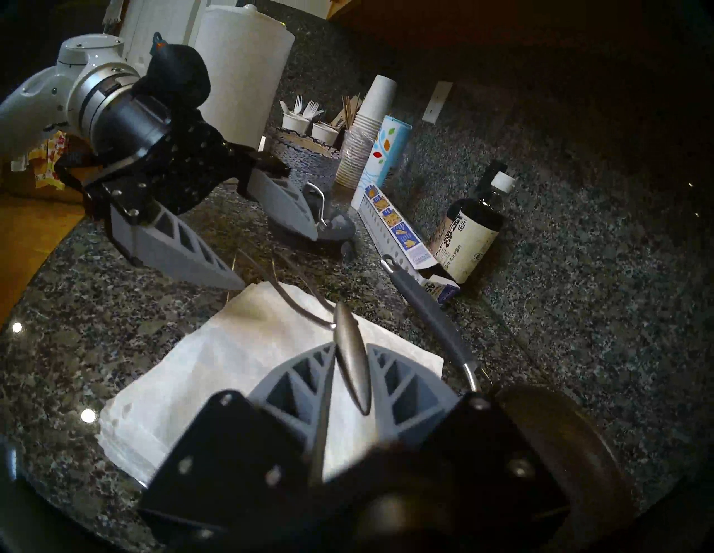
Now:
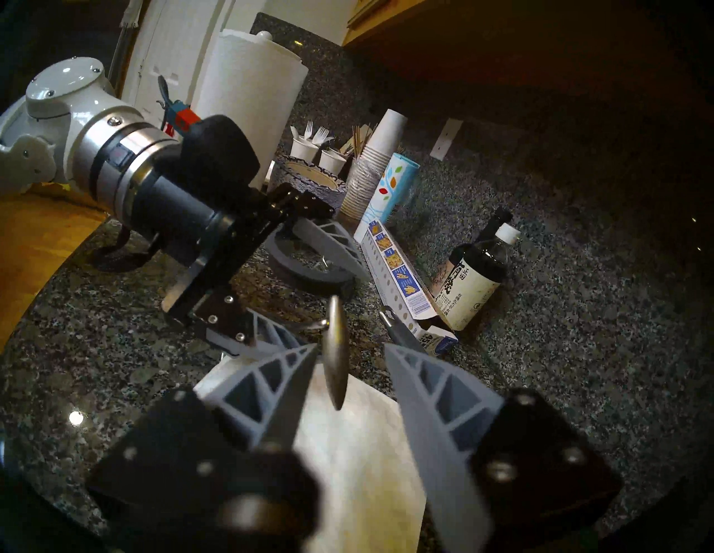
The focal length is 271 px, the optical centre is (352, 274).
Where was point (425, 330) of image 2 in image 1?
[427, 279]
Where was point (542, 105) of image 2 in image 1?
[528, 60]
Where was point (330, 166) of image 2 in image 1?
[322, 136]
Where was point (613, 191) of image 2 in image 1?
[603, 135]
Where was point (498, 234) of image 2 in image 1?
[494, 183]
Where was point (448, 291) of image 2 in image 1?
[447, 244]
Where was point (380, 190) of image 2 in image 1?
[374, 154]
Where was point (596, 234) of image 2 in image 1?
[590, 178]
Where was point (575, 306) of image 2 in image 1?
[574, 249]
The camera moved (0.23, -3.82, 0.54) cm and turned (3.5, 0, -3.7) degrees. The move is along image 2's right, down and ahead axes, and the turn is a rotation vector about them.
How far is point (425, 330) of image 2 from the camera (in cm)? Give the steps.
Match in image 1: (427, 279)
Lens distortion: small
Corrected for the turn = (427, 279) rotated by (-3.5, 0, 3.7) degrees = (426, 300)
Parallax in y = 300 - 330 = -30 px
Pixels from centre = 300 - 274 = 26 px
Depth = (focal length * move down - pixels from centre * move ahead) / parallax = (271 * (-3.82) - 26 * 0.54) / (-30) = (-1035.22 - 14.04) / (-30) = -1049.26 / (-30) = 35.0 cm
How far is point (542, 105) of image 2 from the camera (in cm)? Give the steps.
Match in image 1: (528, 60)
Lens distortion: too large to triangulate
Depth by eye: about 43.6 cm
